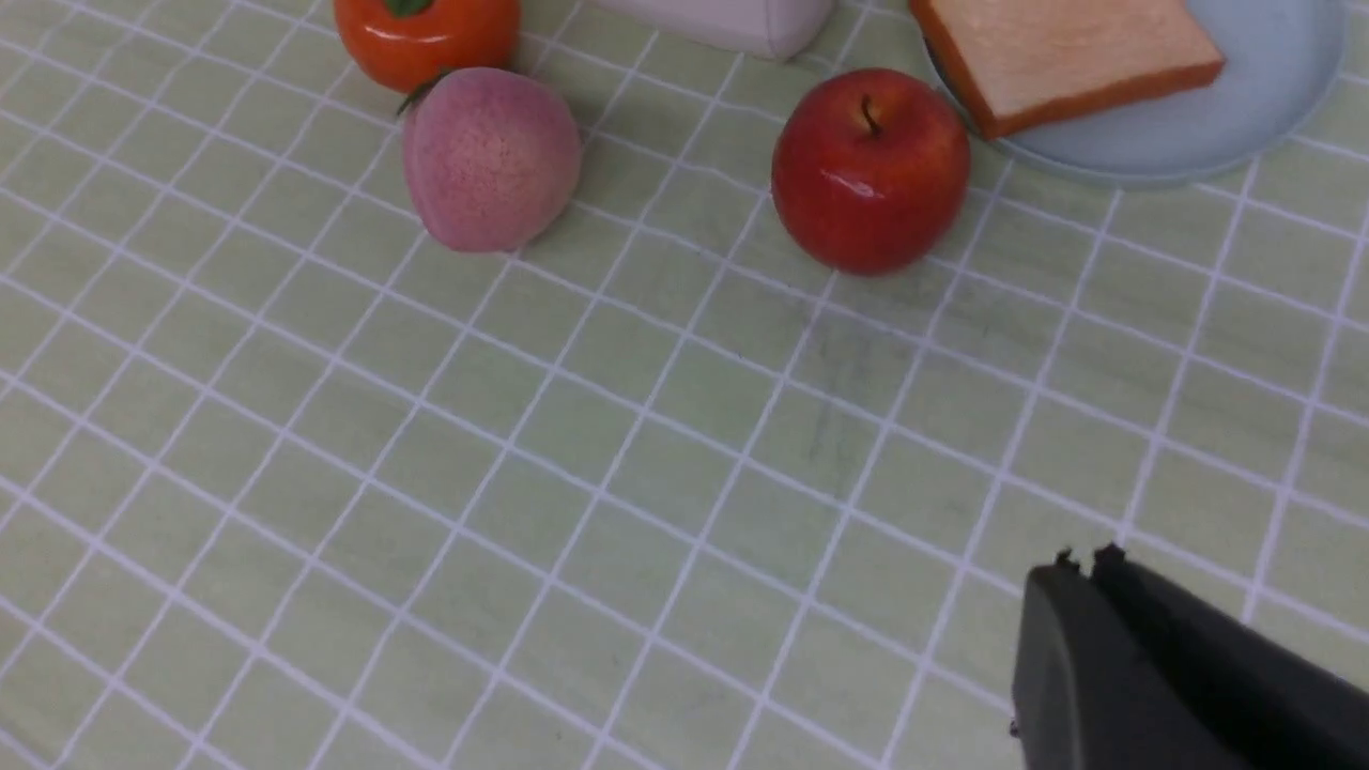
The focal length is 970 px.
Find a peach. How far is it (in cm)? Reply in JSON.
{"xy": [492, 135], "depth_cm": 40.6}
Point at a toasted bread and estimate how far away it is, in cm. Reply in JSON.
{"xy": [1048, 60], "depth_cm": 41.2}
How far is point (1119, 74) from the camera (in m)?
0.410
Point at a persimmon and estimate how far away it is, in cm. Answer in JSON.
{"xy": [411, 39], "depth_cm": 45.9}
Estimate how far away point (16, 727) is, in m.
0.402
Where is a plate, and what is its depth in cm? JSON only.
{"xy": [1162, 142], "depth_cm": 43.3}
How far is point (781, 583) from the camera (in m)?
0.383
